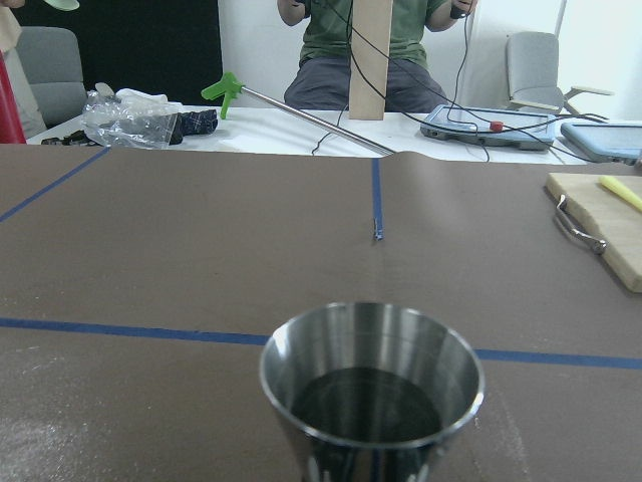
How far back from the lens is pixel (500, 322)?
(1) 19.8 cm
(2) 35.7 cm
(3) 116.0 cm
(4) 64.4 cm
(2)
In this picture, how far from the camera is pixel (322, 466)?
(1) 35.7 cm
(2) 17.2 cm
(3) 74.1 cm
(2)
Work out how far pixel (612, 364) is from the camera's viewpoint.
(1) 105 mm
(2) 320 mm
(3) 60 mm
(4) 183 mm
(2)
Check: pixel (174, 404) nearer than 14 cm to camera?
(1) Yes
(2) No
(2)
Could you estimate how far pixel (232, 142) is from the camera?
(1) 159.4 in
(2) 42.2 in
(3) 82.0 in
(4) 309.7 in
(2)
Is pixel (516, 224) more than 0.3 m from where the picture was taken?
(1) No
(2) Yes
(2)
